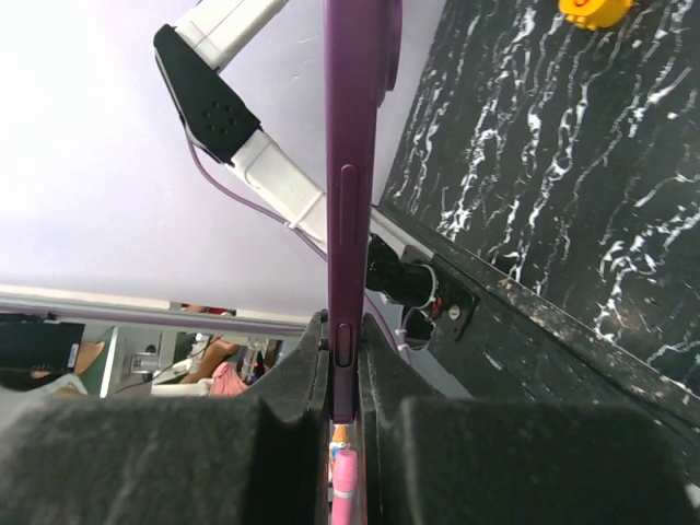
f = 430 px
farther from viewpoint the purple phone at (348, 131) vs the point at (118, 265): point at (118, 265)
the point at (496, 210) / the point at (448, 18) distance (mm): 381
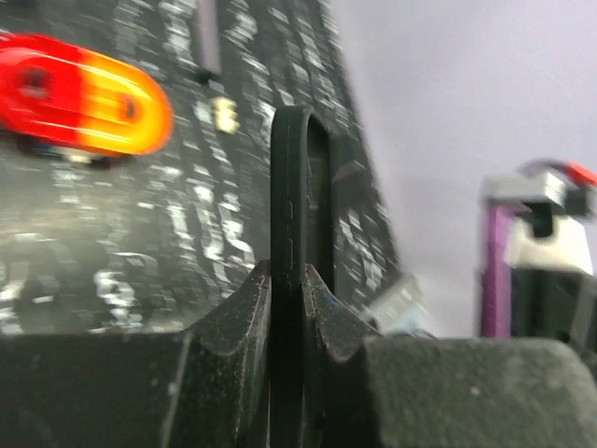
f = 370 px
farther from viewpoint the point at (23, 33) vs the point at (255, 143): point at (255, 143)
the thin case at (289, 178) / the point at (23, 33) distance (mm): 383
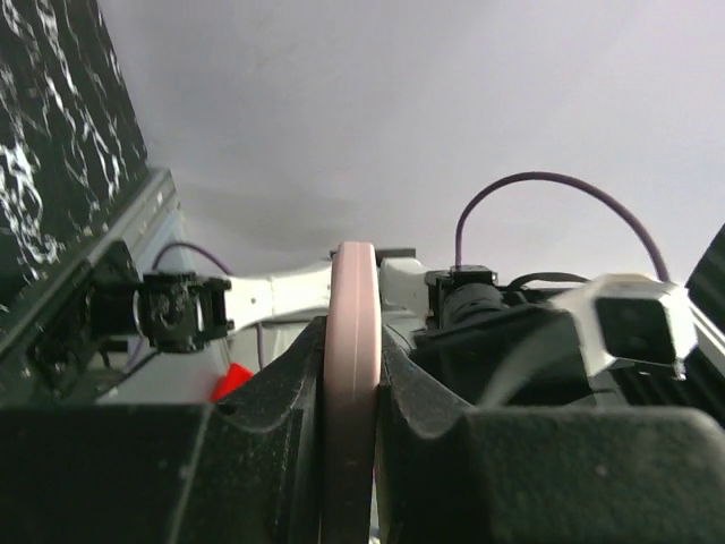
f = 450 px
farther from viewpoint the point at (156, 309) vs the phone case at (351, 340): point at (156, 309)
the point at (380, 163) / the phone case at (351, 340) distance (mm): 613
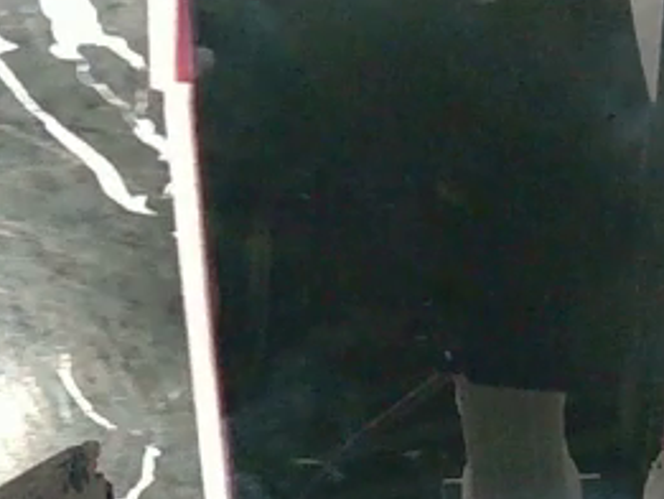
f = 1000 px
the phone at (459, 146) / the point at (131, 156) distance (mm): 49
